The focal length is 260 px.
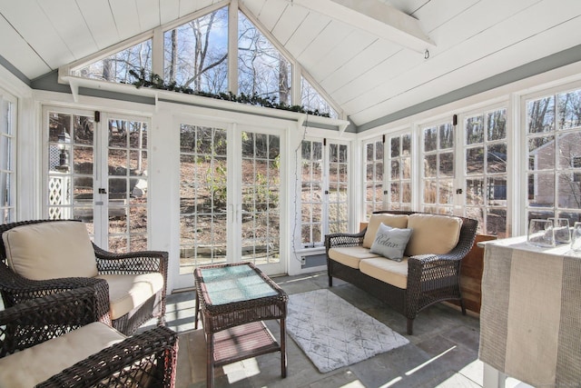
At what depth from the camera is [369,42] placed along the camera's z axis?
9.59ft

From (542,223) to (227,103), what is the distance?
307 centimetres

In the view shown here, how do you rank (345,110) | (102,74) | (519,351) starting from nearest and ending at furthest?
(519,351) → (102,74) → (345,110)

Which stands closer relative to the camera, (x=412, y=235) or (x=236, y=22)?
(x=412, y=235)

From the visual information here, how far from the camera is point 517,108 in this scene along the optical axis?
2.43 m

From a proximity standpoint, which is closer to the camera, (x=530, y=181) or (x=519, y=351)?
(x=519, y=351)

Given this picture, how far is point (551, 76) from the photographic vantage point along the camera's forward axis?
7.10 ft

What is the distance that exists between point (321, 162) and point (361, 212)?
1.07 metres

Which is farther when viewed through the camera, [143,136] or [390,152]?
[390,152]

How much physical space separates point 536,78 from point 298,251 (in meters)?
3.14

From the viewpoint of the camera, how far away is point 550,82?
7.14 feet

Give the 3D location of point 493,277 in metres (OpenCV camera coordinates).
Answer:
(0.99, 0.41, 1.27)

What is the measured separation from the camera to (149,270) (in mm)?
2256

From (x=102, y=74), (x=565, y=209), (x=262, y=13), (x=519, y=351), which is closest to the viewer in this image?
(x=519, y=351)

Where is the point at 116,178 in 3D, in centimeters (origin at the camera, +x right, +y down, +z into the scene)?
(-196, -17, 293)

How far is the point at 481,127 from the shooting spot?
9.09 ft

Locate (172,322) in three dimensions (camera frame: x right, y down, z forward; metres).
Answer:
(-1.08, 1.17, 2.38)

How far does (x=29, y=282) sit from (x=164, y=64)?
8.49ft

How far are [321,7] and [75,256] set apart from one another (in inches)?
109

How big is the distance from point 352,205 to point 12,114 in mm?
4160

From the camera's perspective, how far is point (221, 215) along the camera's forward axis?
3447mm

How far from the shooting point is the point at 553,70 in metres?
2.16

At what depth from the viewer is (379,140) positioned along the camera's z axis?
158 inches
